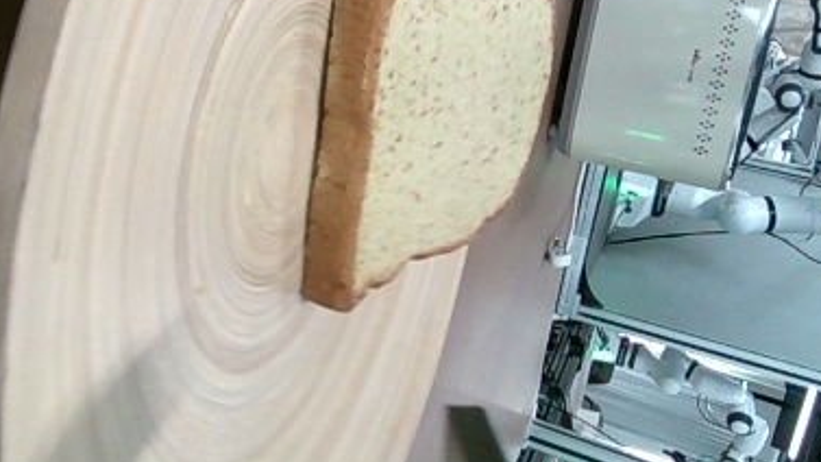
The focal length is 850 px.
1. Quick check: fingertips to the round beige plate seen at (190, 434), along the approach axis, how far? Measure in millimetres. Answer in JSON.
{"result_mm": 55}
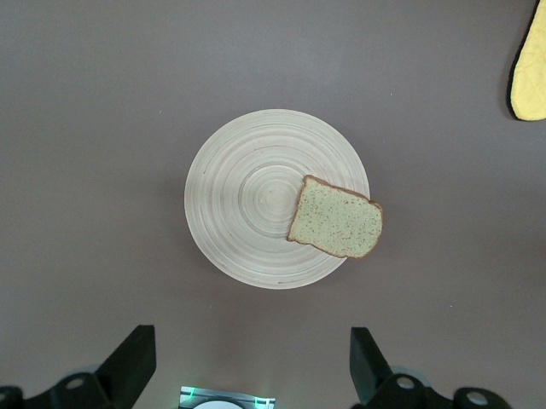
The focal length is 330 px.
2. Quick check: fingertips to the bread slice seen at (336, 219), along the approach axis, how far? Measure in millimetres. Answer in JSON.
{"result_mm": 373}
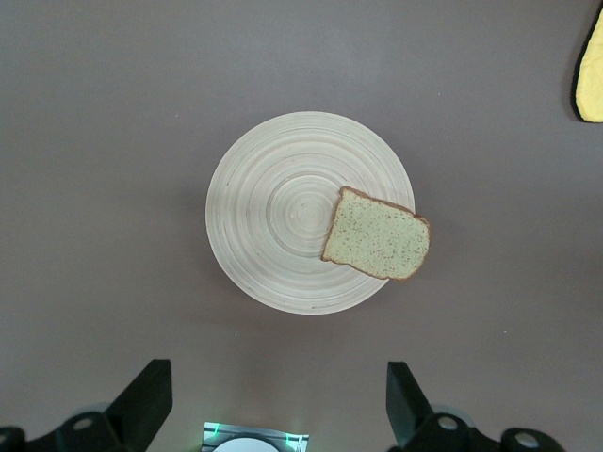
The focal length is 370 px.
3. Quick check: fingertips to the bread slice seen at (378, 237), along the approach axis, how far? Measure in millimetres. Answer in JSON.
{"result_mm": 363}
